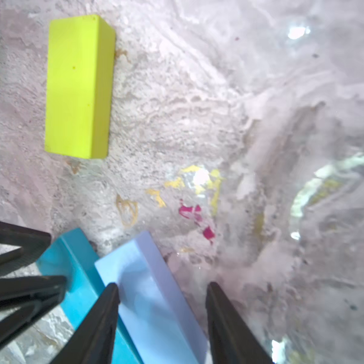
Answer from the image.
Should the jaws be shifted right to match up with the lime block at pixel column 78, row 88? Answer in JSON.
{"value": false}
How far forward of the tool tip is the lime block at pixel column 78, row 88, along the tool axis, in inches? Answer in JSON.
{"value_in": 1.6}
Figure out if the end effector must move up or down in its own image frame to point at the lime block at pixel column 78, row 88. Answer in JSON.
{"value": "up"}
